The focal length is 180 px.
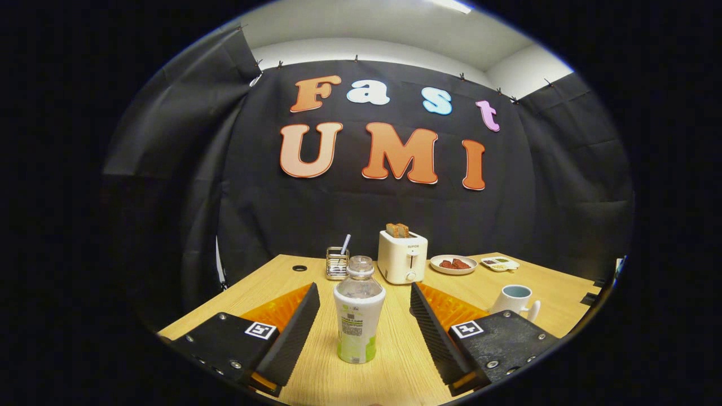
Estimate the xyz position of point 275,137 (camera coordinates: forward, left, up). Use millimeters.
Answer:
(748, 433, 401)

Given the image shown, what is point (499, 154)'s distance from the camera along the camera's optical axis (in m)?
0.869

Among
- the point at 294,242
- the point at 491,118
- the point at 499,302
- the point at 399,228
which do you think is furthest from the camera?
the point at 491,118

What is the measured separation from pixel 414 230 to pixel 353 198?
12.13 inches

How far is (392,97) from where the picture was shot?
0.803 m

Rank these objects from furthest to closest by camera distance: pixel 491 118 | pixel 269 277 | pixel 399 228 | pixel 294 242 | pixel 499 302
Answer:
pixel 491 118 > pixel 294 242 > pixel 399 228 > pixel 269 277 > pixel 499 302

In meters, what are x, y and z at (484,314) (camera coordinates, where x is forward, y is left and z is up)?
(0.076, -0.072, -0.073)

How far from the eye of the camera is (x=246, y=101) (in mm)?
721

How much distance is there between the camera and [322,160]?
0.754m

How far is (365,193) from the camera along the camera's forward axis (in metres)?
0.764

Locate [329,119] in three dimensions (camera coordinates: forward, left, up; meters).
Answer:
(0.767, 0.171, 0.494)

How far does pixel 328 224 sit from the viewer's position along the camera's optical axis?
30.08 inches

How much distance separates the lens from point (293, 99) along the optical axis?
76.3 centimetres

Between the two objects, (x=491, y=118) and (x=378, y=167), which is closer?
(x=378, y=167)

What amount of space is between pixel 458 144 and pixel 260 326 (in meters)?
1.046

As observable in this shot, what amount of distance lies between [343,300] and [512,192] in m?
1.189

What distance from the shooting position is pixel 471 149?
0.838 meters

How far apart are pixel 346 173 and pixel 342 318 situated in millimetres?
662

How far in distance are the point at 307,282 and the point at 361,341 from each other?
1.092 ft

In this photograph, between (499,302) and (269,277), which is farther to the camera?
(269,277)

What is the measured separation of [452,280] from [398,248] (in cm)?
22.9

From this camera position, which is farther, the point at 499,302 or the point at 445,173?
the point at 445,173

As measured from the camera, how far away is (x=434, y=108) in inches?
32.45
